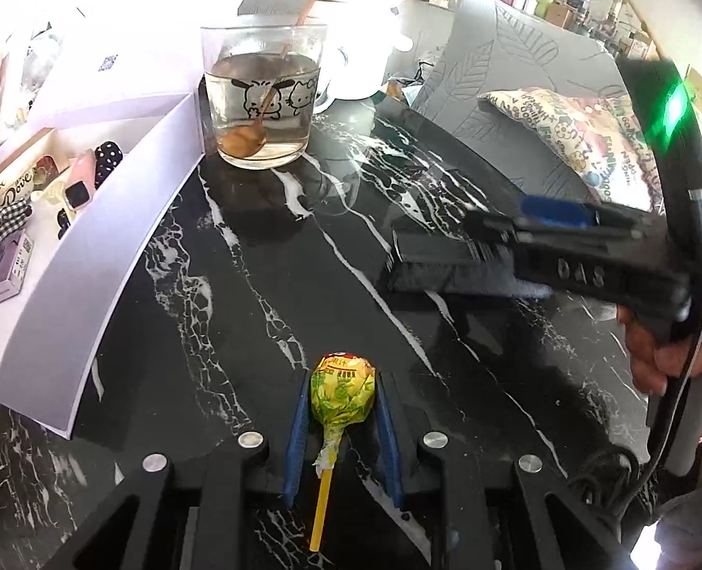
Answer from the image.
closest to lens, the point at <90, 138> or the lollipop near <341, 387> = lollipop near <341, 387>
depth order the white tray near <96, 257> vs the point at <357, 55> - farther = point at <357, 55>
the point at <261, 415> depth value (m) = 0.12
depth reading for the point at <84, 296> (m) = 0.11
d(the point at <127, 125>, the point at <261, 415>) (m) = 0.24
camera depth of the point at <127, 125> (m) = 0.19
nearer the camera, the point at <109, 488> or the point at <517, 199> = point at <109, 488>
